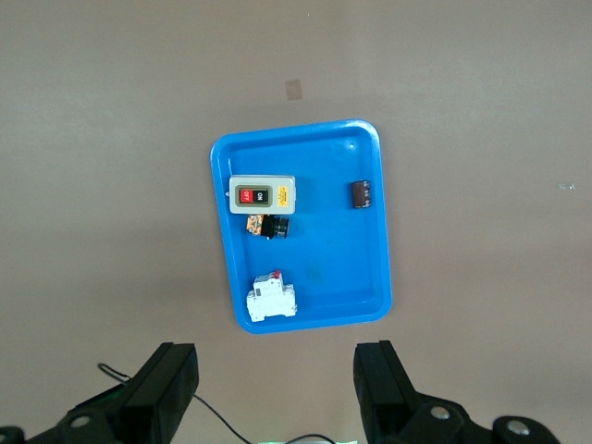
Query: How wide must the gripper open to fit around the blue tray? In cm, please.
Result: roughly 26.1cm
